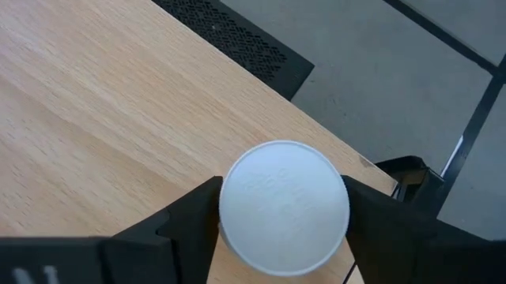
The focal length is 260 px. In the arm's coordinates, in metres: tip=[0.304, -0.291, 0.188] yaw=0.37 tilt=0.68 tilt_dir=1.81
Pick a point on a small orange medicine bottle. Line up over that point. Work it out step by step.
Small orange medicine bottle: at (284, 207)
Going straight down, the gripper lands at: (280, 186)
Offset right in the image ~ -0.004 m
Offset up in the image ~ -0.010 m
Image right, in the arm's axes = (cos(yaw), sin(yaw)) = (cos(0.37), sin(0.37)) = (0.932, 0.362)
Image up, in the arm's axes = (-sin(yaw), cos(yaw)) = (-0.362, 0.932)
Move = offset right * image right + offset up * image up = -0.004 * (0.932, 0.362) + (-0.010) * (-0.362, 0.932) = (0.000, -0.011) m
New position = tip + move = (0.304, -0.291) + (0.000, -0.011) = (0.304, -0.302) m
Length of the move = sqrt(0.000**2 + (-0.011)**2) = 0.011 m
Lined up before moving (within 0.02 m)? 0.011 < 0.02, so yes
